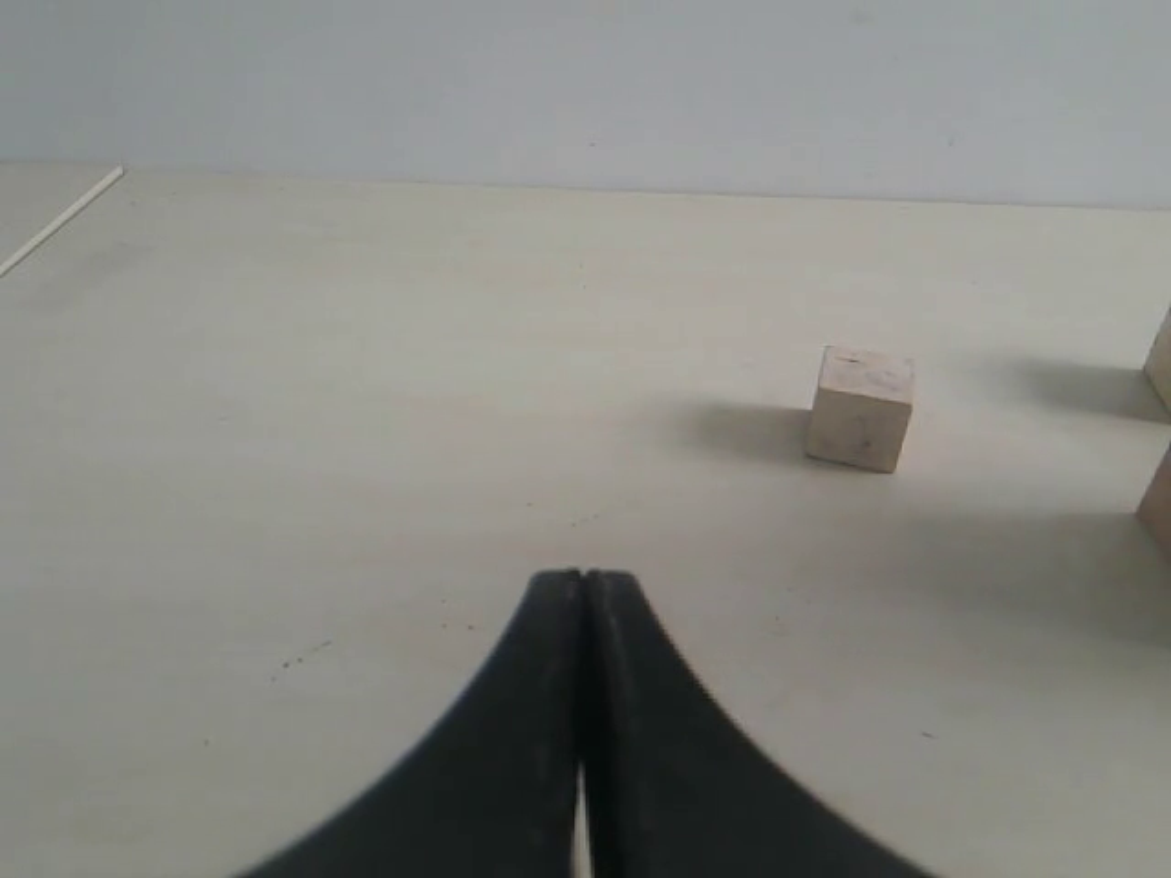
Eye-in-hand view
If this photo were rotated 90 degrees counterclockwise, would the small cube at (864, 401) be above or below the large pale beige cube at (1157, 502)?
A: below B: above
A
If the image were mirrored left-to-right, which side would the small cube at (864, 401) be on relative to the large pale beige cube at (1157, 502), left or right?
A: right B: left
A
